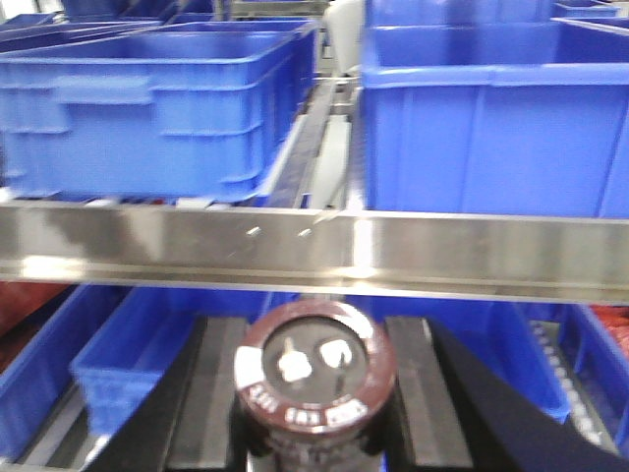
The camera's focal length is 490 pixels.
Q: Camera-wise, the cylindrical capacitor seen at <314, 370> or the shelf seen at <314, 251>, which is closer?
[A] the shelf [B] the cylindrical capacitor
A: [B]
Q: Camera-wise, pixel <136, 345> or pixel <253, 366>, which is closer?
[A] pixel <136, 345> [B] pixel <253, 366>
A: [B]
Q: Camera-wise, pixel <521, 402> or pixel <234, 273>, which is closer?
[A] pixel <521, 402> [B] pixel <234, 273>
A: [A]
